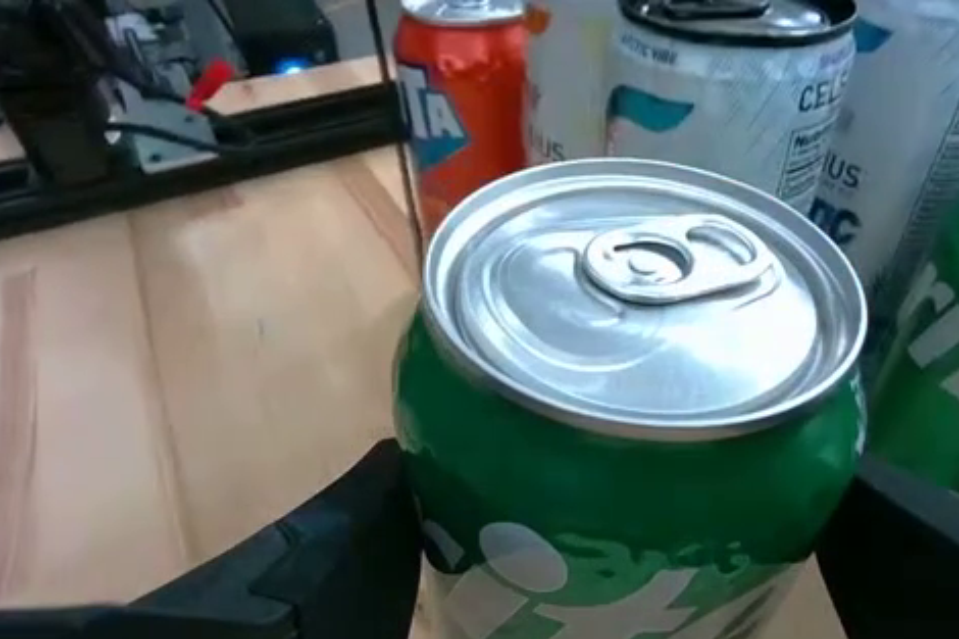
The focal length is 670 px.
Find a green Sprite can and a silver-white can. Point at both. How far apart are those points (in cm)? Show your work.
Green Sprite can: pixel (629, 399), depth ≈ 7.2 cm
Silver-white can: pixel (729, 72), depth ≈ 13.4 cm
Difference in the image plane ≈ 6.8 cm
Depth difference = 13.4 - 7.2 = 6.2 cm
Straight-line distance = sqrt(difference in the image plane^2 + depth difference^2) = sqrt(6.8^2 + 6.2^2) = 9.2 cm
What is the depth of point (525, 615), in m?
0.085
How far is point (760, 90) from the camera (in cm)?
13.5
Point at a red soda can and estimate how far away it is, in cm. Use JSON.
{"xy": [462, 37], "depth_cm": 24.0}
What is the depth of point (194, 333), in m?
0.368
